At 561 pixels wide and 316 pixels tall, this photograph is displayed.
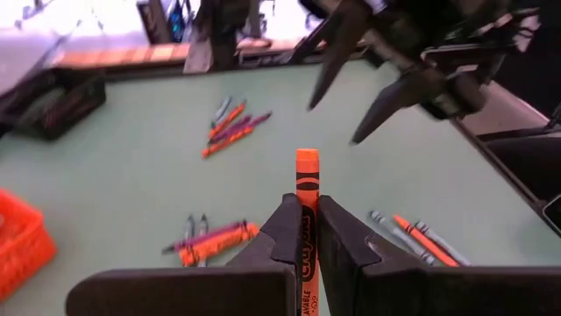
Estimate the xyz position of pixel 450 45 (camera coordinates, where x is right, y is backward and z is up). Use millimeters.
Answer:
(367, -614, 252)

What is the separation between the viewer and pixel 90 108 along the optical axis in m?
0.504

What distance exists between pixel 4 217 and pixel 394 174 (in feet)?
1.560

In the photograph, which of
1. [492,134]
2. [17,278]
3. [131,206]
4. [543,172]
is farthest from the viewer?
[492,134]

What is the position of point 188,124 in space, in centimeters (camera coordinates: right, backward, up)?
(-16.6, -49.5, 6.3)

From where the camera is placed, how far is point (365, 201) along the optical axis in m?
0.361

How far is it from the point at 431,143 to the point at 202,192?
358 millimetres

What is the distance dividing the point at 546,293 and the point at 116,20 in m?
3.917

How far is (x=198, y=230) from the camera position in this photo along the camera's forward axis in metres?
0.326

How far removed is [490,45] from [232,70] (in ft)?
1.852

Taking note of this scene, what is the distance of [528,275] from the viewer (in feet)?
0.113

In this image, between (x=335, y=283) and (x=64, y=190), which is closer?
(x=335, y=283)

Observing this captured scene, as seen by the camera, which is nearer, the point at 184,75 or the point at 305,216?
the point at 305,216

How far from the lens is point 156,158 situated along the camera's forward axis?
0.428 meters

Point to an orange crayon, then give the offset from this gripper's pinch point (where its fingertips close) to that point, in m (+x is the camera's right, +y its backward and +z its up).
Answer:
(306, 179), offset (-0.002, 0.011, 0.012)

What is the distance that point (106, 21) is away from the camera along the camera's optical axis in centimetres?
309.9

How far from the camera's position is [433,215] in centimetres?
34.3

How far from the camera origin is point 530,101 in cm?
186.8
